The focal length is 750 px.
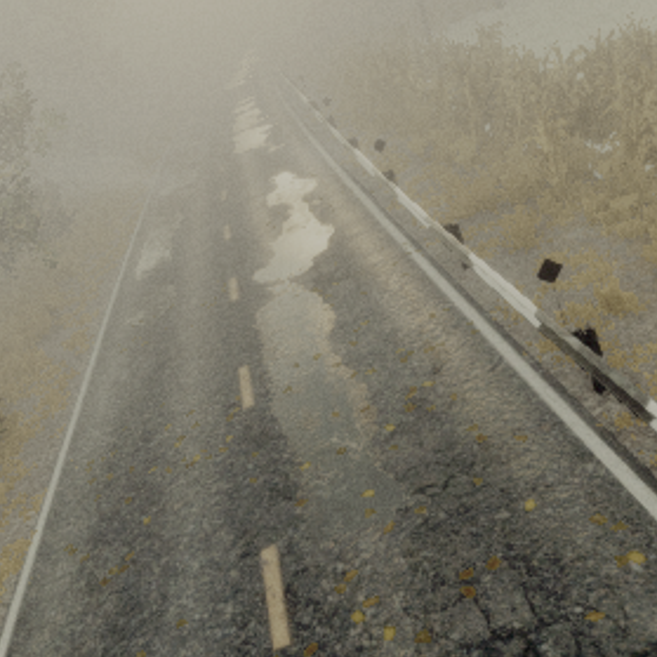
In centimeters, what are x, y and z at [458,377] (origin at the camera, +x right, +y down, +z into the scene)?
(169, 69, 991)

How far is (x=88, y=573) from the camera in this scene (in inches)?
366

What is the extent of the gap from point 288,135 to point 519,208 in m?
20.1

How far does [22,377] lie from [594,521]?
1526 cm

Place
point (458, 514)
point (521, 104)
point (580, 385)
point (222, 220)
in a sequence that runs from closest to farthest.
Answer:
point (458, 514) < point (580, 385) < point (521, 104) < point (222, 220)

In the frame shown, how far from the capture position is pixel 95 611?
850 cm

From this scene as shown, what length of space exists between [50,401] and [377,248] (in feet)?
25.2

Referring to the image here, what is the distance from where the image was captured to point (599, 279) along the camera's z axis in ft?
36.6

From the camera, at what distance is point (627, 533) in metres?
6.52

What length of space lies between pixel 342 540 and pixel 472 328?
4.37 meters

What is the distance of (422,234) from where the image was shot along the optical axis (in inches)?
619

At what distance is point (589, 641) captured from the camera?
564 centimetres

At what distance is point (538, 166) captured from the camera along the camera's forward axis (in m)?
14.5

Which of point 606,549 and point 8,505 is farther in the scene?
point 8,505

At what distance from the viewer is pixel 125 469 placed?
11385 millimetres

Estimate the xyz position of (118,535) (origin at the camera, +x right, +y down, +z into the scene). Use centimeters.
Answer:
(-282, 280, 976)

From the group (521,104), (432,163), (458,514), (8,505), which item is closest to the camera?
(458,514)

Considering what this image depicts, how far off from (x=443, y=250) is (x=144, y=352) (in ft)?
21.2

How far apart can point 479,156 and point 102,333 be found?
32.6 feet

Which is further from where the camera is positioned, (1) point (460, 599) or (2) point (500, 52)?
(2) point (500, 52)

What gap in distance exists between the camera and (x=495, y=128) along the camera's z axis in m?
19.7

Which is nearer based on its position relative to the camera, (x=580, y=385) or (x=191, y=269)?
(x=580, y=385)
